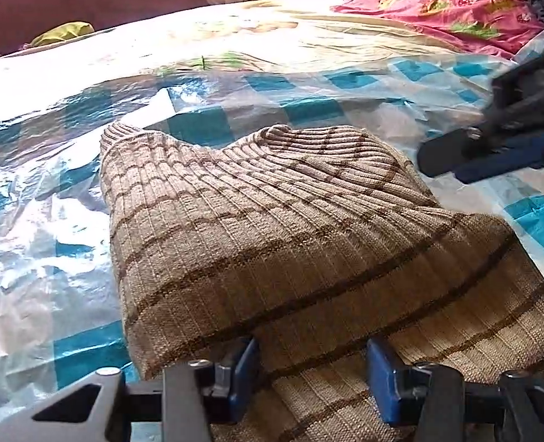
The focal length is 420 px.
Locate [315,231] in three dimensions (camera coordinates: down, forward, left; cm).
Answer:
(0.4, 16.1, -1.7)

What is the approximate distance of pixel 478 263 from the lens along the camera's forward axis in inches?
6.27

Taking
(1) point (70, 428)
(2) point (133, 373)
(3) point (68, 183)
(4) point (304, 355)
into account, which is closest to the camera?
(1) point (70, 428)

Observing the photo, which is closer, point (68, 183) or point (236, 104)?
point (68, 183)

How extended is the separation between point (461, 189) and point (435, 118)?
4.51 inches

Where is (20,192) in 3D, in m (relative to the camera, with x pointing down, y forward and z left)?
(-0.029, 0.332, 0.232)

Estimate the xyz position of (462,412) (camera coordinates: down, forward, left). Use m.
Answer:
(0.039, 0.071, -0.038)

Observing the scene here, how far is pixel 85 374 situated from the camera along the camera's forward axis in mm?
191

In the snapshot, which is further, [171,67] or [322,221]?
[171,67]

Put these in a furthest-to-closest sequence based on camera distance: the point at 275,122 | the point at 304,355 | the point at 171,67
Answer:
the point at 171,67, the point at 275,122, the point at 304,355

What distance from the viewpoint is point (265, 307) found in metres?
0.146

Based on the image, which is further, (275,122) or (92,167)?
(275,122)

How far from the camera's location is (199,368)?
0.331ft

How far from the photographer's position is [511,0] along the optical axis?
27.15 inches

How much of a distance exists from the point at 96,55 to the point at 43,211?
1.807 feet

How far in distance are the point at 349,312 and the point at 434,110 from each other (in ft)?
1.068

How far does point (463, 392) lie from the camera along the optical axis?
0.079m

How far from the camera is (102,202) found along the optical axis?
1.023 feet

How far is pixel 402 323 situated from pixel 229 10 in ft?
3.605

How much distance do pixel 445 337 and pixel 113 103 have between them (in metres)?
0.427

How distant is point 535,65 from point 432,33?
0.776 metres

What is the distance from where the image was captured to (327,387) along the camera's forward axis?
0.447 ft

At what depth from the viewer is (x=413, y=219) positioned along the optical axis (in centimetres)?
16.9
